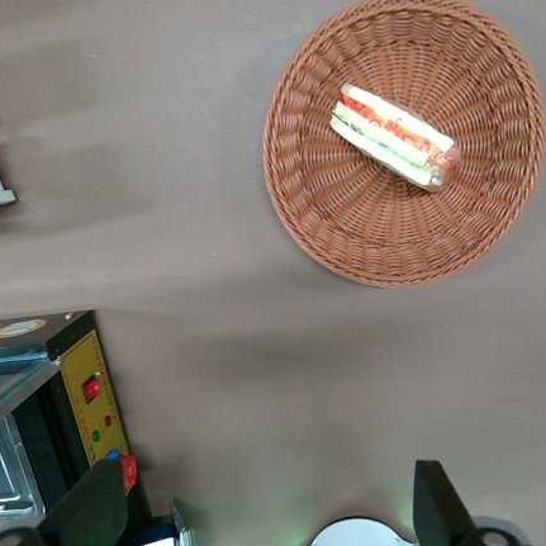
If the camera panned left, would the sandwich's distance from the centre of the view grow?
yes
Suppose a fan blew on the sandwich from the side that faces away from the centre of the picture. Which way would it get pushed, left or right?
left
